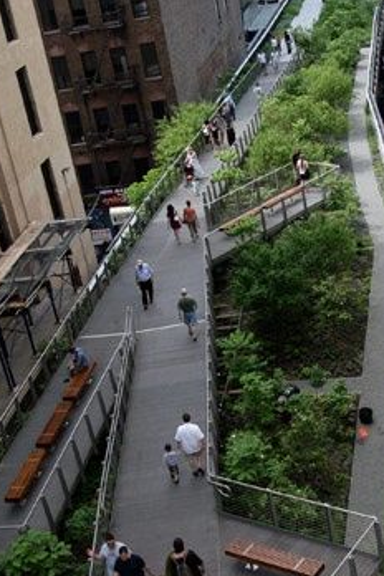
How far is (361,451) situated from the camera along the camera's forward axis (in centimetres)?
2256

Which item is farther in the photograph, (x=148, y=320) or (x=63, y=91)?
(x=63, y=91)

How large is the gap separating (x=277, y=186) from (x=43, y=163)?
726 cm

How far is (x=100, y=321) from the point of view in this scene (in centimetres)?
2703

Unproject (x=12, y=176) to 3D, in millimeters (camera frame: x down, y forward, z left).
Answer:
(-3126, 30521, 5076)

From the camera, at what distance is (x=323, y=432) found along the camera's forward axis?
2172cm

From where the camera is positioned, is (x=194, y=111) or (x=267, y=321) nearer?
(x=267, y=321)

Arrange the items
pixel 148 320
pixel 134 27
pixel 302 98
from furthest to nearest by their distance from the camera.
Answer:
pixel 134 27 → pixel 302 98 → pixel 148 320

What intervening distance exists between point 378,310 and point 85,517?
12.3 meters

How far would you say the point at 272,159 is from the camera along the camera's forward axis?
113 ft

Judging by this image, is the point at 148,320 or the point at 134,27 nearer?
the point at 148,320

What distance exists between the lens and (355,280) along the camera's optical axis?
30069 millimetres

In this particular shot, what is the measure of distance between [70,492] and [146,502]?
288cm

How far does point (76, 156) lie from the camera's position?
55.2m

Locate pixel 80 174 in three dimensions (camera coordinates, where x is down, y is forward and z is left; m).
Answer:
(-5.82, 55.84, 5.78)

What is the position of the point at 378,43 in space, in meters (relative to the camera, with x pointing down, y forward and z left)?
(-12.24, 54.29, -9.42)

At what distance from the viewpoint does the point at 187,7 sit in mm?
55313

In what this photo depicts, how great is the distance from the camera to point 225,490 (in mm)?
17425

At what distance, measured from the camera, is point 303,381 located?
84.8 feet

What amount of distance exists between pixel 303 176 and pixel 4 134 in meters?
9.09

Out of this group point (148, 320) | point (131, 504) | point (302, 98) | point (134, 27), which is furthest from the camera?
point (134, 27)

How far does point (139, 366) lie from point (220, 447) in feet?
8.91

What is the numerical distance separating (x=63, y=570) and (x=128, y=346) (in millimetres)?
6555
